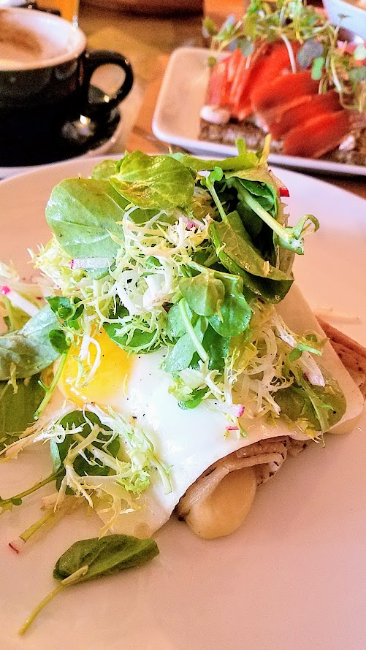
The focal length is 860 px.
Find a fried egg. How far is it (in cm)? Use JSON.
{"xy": [179, 423], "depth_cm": 32.2}
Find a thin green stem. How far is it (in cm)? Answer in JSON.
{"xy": [51, 385], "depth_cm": 34.5}
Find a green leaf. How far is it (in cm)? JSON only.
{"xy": [96, 562], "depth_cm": 29.3}
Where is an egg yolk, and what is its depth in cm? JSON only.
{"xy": [102, 376], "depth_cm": 34.1}
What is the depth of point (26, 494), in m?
0.311
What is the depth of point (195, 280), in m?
0.303
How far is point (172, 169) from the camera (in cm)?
32.2
